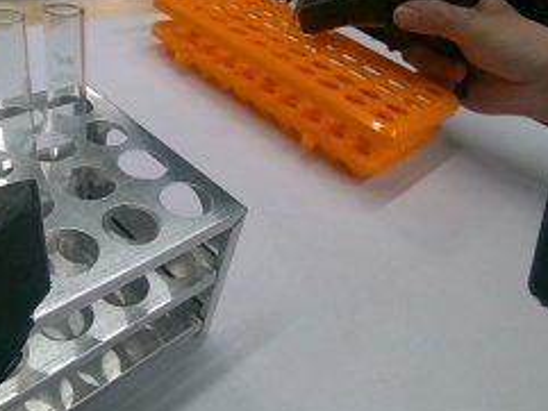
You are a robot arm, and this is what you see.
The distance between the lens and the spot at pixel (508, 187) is 41.1 cm.
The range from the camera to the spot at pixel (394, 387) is 23.0 cm.
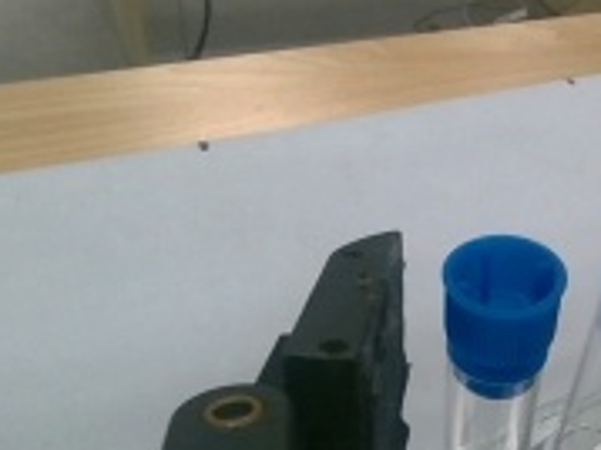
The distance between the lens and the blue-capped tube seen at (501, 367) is 8.3 cm.
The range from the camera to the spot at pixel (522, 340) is 8.1 cm.
